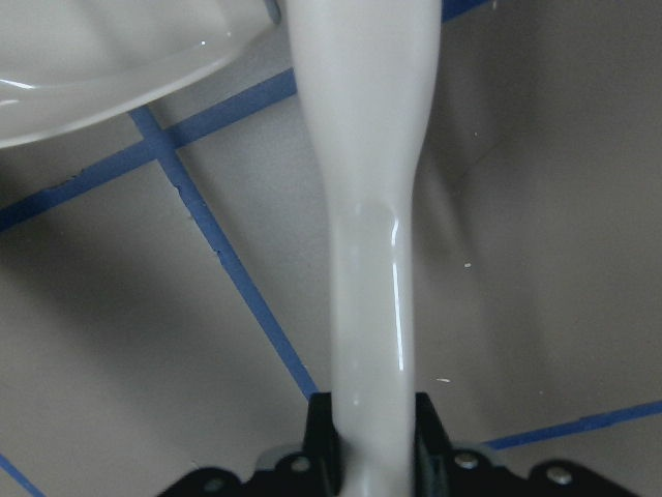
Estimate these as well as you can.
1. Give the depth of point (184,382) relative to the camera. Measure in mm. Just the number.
283
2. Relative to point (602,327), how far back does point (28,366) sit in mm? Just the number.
46
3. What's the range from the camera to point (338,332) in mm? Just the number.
128
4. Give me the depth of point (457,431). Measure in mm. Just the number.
284
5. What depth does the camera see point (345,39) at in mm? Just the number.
116
